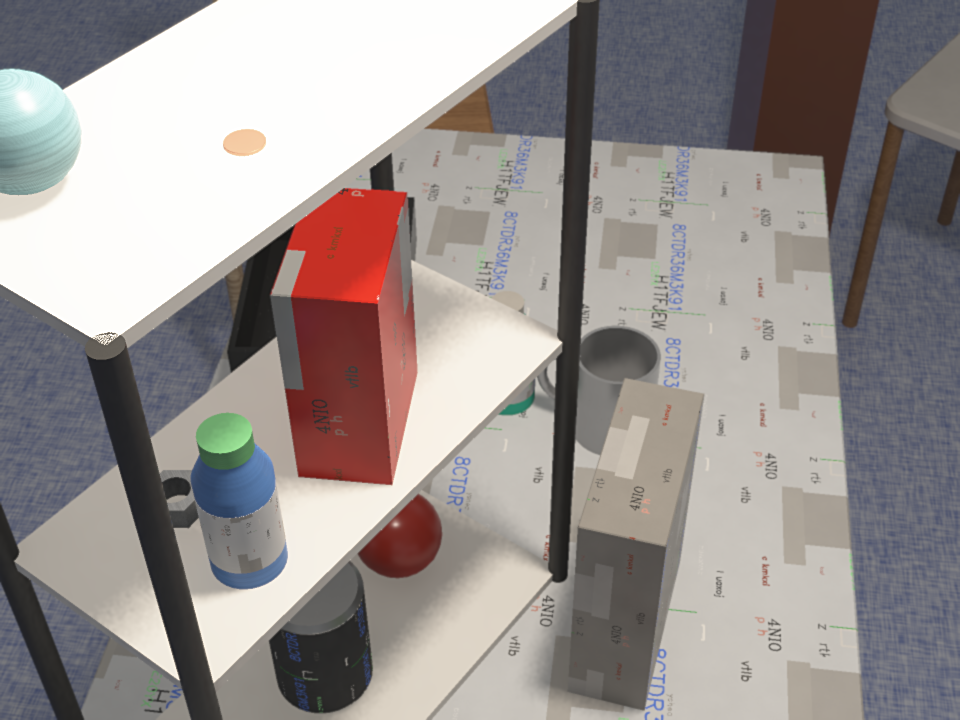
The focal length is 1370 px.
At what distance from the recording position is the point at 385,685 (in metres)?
1.049

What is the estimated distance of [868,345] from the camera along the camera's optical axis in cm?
242.8

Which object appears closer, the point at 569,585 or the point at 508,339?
the point at 508,339

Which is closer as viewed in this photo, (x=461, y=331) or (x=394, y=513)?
(x=394, y=513)

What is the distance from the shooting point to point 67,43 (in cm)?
319.9

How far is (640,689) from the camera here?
1022 mm

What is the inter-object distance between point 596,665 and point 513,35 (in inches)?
19.45

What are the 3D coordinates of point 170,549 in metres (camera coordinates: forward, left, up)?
(0.648, 0.146, -0.090)

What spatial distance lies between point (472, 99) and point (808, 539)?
1.201 metres

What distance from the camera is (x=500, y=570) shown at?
112.7 centimetres

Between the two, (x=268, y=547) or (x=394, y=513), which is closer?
(x=268, y=547)

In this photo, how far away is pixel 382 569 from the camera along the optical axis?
1.091m

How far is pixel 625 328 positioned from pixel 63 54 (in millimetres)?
2333

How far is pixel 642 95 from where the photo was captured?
3.015 meters

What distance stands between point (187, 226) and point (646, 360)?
66.8 centimetres

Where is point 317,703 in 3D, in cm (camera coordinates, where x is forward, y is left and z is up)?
(101.8, 12.1, -25.5)

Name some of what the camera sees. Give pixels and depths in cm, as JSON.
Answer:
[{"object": "bottle", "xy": [238, 504], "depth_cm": 74.4}, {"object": "can", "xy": [326, 647], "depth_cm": 97.1}]

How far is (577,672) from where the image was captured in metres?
1.031
